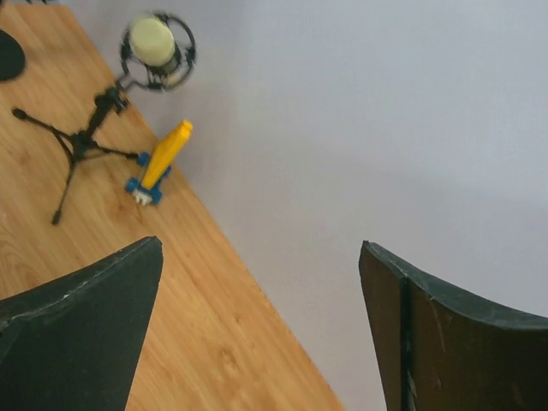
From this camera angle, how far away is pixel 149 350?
1.846 feet

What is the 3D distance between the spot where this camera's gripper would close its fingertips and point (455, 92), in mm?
395

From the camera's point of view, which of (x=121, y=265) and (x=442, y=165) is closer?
(x=121, y=265)

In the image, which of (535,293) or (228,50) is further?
(228,50)

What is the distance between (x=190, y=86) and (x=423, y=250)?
0.473 meters

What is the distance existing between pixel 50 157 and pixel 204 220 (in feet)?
0.942

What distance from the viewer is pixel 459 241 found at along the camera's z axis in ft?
1.649

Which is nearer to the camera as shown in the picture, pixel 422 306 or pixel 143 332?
pixel 422 306

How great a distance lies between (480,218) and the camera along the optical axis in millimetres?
477

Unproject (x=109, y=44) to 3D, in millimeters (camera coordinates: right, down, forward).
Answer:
(-325, -317, 718)

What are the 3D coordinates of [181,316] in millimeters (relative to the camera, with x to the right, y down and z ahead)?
(-156, 187, 618)

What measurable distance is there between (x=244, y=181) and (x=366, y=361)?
1.325 ft

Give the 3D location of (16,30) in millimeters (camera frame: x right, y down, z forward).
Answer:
(-456, -310, 642)

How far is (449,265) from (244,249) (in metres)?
0.378

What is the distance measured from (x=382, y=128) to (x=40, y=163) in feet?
1.713

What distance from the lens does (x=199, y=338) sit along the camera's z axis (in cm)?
62.3

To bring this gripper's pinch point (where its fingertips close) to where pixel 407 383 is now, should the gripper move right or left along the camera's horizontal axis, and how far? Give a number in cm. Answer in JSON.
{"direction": "right", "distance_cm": 4.1}

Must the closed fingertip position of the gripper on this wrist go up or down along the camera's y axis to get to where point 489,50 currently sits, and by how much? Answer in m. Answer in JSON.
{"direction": "up", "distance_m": 0.190}

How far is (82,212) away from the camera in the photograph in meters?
0.584

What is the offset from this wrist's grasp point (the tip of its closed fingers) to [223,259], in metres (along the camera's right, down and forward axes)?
(-0.094, 0.089, 0.574)

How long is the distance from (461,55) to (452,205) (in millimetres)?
188

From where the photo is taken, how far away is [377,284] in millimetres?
122

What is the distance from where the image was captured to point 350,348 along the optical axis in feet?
2.258

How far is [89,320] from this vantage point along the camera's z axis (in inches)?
3.60

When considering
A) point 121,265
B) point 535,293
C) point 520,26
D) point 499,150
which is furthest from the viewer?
point 535,293

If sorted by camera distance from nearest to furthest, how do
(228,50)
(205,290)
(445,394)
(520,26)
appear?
(445,394), (520,26), (228,50), (205,290)

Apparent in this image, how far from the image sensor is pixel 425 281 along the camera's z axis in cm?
9.7
